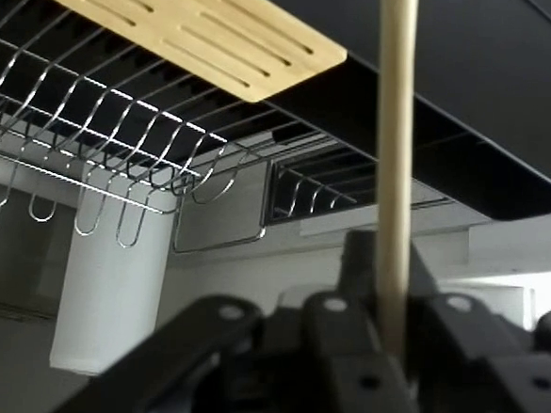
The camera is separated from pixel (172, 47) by 28cm.
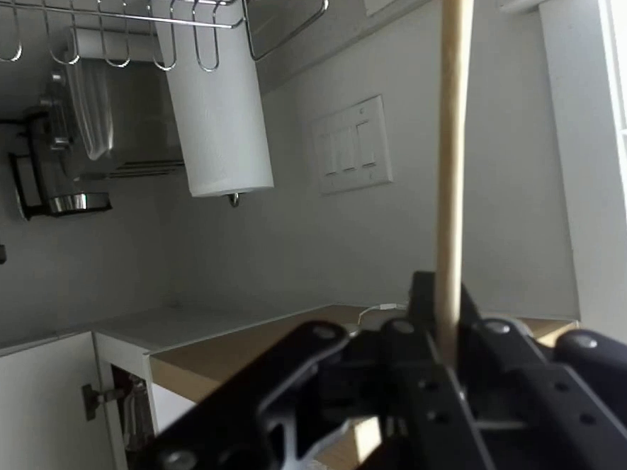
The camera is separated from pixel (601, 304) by 52cm.
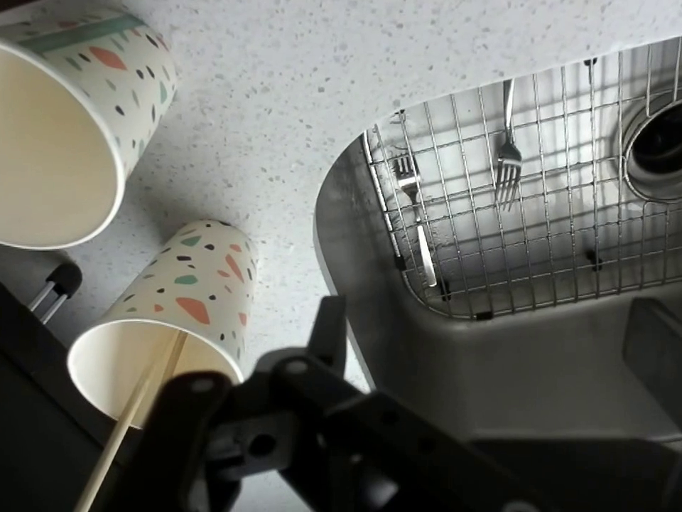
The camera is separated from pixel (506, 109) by 50cm.
